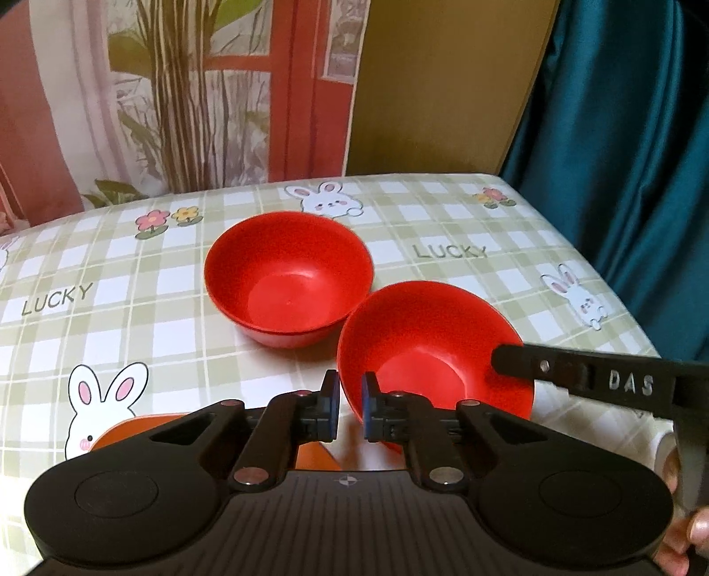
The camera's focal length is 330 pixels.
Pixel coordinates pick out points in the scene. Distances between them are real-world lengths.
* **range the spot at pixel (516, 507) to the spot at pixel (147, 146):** 17.3 inches
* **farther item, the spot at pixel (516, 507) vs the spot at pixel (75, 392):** The spot at pixel (75, 392)
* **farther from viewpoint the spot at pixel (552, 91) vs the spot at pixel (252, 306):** The spot at pixel (552, 91)
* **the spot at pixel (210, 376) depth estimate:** 7.6 inches
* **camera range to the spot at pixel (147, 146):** 12.2 inches
